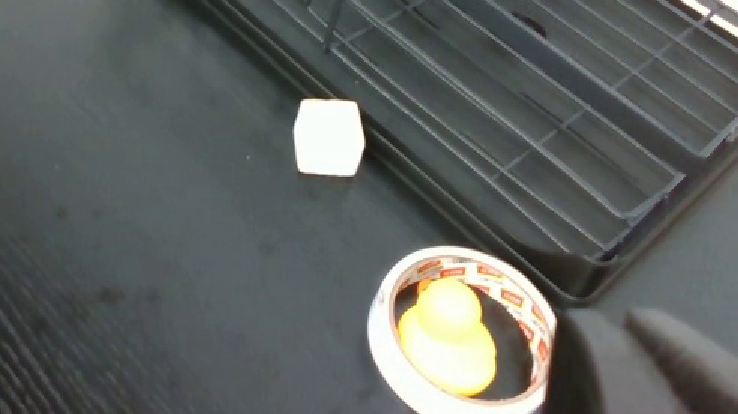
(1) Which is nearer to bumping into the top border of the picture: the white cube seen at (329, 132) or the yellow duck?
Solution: the white cube
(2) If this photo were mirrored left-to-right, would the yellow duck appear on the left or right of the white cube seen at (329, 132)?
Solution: left
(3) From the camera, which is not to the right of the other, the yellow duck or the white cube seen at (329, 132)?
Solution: the white cube
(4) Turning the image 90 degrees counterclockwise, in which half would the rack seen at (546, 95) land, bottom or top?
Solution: top
